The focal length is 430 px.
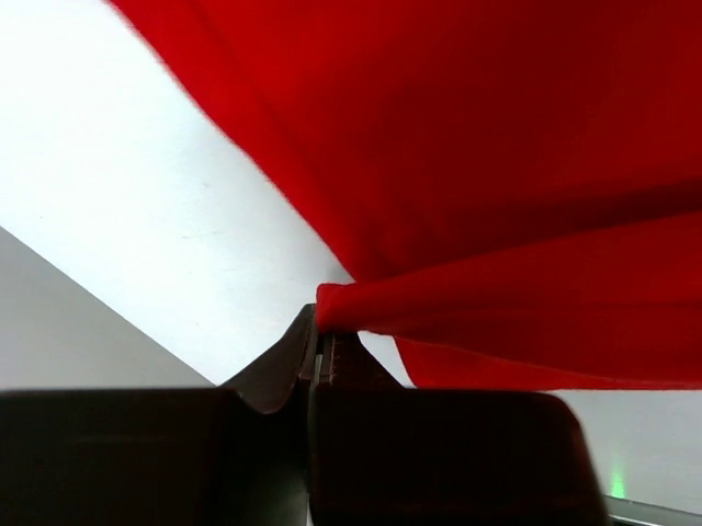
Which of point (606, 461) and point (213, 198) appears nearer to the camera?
point (213, 198)

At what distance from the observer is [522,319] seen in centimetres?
13.0

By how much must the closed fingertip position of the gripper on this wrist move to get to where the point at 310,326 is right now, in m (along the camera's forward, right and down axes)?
(-0.029, -0.003, 0.000)

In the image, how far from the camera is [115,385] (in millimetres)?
330

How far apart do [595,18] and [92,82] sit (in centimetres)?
12.3

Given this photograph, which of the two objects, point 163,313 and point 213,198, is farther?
point 163,313

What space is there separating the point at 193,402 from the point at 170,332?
258mm

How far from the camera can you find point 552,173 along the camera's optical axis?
97 millimetres

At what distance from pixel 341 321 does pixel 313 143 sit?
0.165 feet

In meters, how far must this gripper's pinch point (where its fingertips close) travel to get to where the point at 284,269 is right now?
0.03

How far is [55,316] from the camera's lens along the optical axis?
0.29 meters

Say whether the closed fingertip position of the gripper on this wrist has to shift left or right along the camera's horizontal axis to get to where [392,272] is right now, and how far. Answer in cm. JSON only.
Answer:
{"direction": "right", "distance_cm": 2.1}

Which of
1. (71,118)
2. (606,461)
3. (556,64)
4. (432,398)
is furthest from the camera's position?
(606,461)

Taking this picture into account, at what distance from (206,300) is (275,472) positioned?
0.17 m

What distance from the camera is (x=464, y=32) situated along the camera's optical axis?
7.8 cm

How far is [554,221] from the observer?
10.7 centimetres

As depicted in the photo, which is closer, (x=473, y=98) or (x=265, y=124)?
(x=473, y=98)

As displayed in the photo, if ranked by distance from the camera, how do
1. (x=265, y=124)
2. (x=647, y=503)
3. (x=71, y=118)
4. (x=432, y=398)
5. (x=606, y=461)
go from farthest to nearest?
(x=647, y=503), (x=606, y=461), (x=71, y=118), (x=265, y=124), (x=432, y=398)

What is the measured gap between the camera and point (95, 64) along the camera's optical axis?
11.4 cm

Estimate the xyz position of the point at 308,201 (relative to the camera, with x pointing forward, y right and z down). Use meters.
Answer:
(0.128, -0.010, -0.020)

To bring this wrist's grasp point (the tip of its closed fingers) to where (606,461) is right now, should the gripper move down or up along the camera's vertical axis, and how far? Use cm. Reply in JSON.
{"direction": "down", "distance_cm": 8.2}

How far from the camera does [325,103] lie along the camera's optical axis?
0.10 meters

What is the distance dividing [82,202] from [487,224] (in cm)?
15.9

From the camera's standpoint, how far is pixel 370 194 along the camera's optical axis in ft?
0.39

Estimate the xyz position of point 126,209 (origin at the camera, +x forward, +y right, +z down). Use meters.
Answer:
(0.169, -0.085, -0.023)

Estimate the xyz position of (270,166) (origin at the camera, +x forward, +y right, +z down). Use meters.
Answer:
(0.121, -0.020, -0.028)

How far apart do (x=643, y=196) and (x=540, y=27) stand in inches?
1.83
